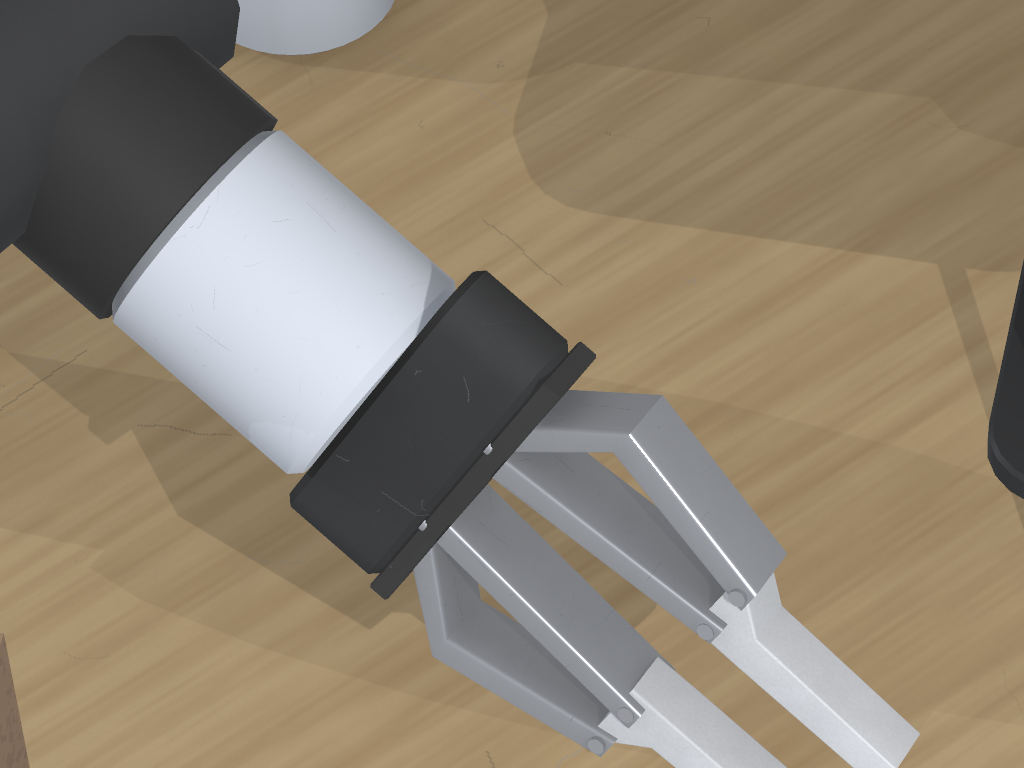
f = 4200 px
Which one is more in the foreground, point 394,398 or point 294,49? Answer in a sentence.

Point 394,398 and point 294,49 differ in depth, and the closer of them is point 394,398.

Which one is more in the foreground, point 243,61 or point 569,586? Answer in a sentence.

Point 243,61 and point 569,586 differ in depth, and the closer of them is point 569,586.

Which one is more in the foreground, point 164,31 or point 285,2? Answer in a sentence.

Point 164,31 and point 285,2 differ in depth, and the closer of them is point 164,31.

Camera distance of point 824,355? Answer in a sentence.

From where the picture was taken, point 824,355 is about 1.40 metres away.

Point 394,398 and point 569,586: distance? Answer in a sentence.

A string stretched from point 394,398 to point 569,586 would measure 0.07 metres.

